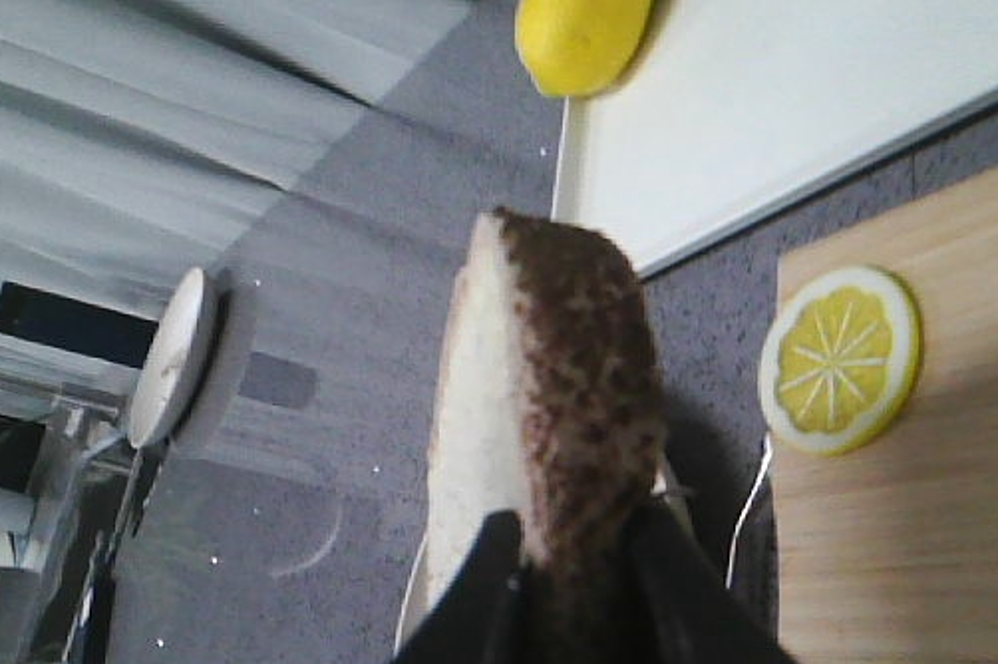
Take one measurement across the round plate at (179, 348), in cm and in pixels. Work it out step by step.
True span ≈ 19.0 cm
Edges: (143, 446), (206, 279)
Apparent span = √((206 - 143)² + (446 - 279)²) = 178 px
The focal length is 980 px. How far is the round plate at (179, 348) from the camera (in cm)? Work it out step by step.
Distance from the camera = focal length · true span / apparent span = 980 · 19.0 / 178 = 104.6 cm
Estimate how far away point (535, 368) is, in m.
0.108
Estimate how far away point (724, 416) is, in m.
0.335
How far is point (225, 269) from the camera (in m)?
1.111
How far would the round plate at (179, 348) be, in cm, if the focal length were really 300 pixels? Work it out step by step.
Distance from the camera = focal length · true span / apparent span = 300 · 19.0 / 178 = 32.0 cm
